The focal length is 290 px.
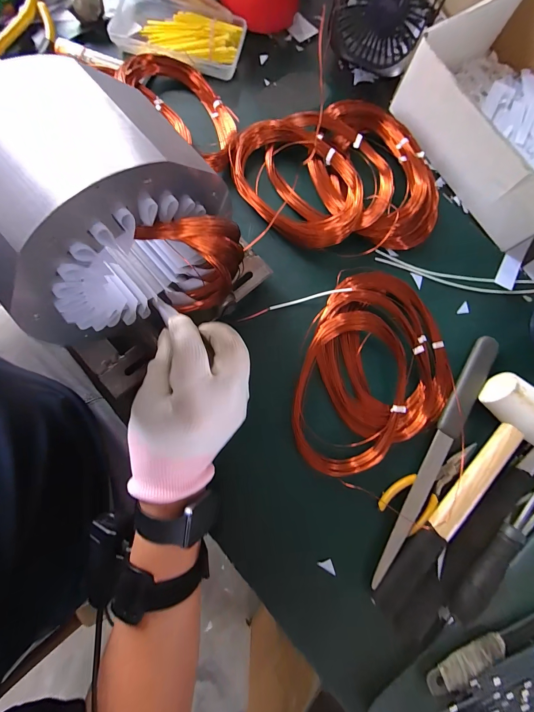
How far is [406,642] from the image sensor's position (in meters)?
0.268

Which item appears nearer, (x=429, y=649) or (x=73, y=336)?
(x=73, y=336)

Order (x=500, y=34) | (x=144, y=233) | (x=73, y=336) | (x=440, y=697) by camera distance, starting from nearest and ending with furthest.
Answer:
(x=144, y=233) < (x=73, y=336) < (x=440, y=697) < (x=500, y=34)

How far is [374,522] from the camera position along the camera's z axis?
0.291m

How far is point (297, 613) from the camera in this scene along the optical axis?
27.0cm

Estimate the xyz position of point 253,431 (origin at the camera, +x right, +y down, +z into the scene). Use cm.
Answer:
(-1.6, 9.0, 34.6)

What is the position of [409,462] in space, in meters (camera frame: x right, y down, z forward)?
(0.150, 0.111, 0.307)

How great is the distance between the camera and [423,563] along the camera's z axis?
27.5 cm

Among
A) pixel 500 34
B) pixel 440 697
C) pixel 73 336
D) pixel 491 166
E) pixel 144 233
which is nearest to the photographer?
pixel 144 233

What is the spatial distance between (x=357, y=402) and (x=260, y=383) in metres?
0.115

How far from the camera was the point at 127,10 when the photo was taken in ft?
1.227

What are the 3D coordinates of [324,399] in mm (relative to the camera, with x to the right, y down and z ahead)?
(60, 46, 309)

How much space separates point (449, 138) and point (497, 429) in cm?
33.5

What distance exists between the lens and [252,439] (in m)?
0.343

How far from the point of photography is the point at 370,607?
27.0 centimetres

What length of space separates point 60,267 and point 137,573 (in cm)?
22.2

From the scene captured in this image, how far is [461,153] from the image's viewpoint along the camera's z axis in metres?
0.341

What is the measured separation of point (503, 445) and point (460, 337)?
0.393 feet

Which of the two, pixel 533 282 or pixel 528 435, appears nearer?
pixel 528 435

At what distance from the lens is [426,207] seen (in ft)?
1.110

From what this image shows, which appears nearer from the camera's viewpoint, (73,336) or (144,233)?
(144,233)

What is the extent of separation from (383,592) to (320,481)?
0.353 feet

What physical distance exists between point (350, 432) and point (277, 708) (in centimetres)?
70.0
